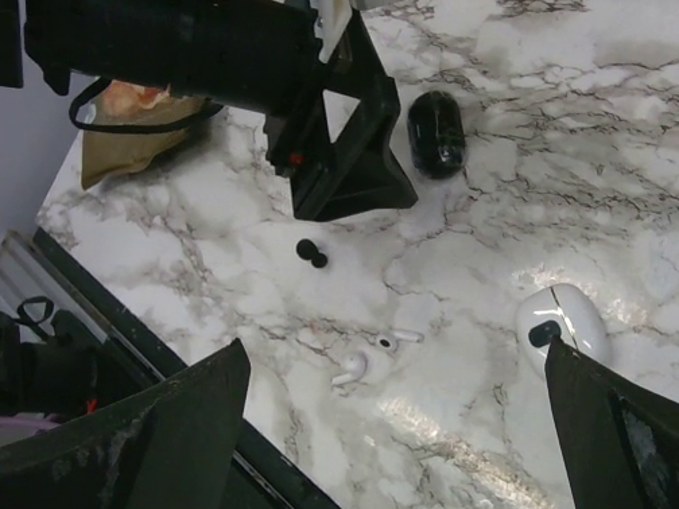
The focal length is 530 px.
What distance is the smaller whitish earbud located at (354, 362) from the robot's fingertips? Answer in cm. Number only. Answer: 22.3
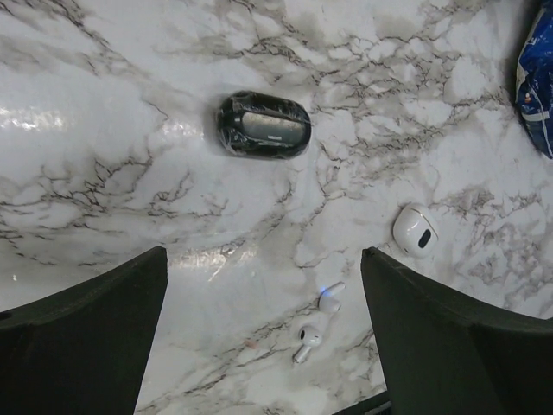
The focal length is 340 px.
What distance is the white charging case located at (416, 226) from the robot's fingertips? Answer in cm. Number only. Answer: 20.8
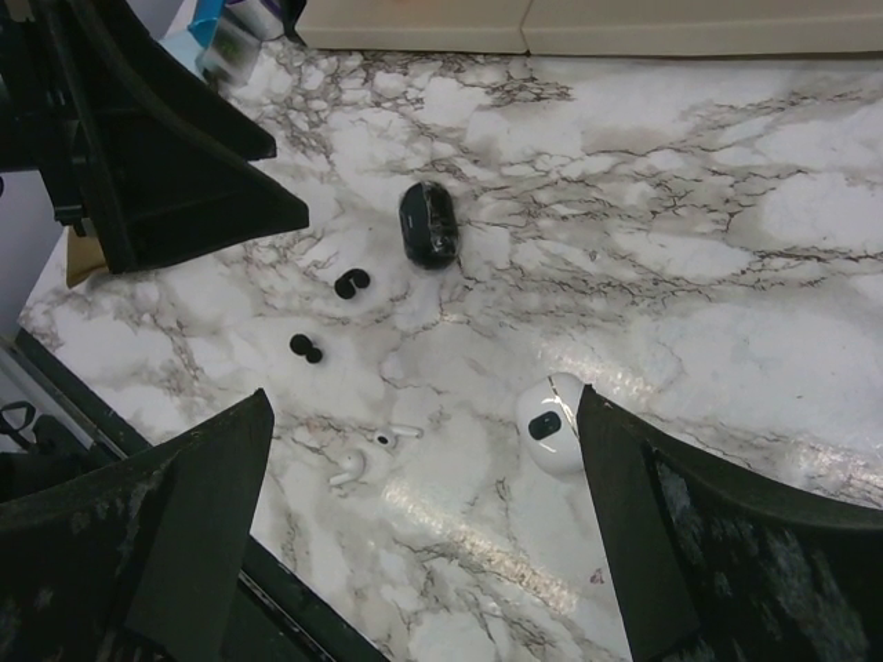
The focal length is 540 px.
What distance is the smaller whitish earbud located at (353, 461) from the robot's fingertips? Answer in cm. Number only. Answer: 23.1
